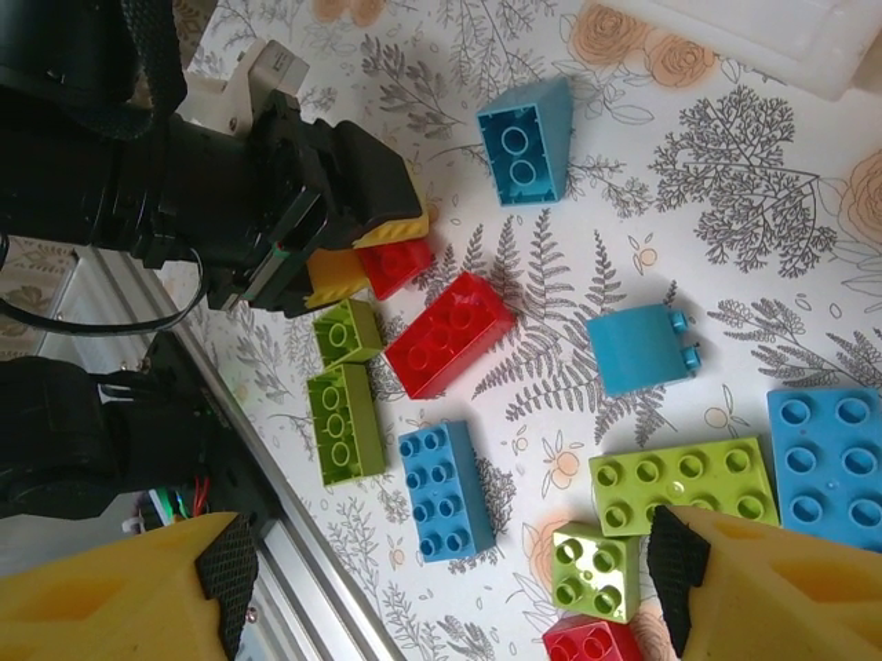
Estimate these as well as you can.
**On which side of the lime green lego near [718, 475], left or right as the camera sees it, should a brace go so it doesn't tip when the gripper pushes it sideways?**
Right

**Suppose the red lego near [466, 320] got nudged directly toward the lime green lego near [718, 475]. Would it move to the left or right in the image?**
Right

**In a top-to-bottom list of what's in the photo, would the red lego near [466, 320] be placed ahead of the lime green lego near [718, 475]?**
Yes

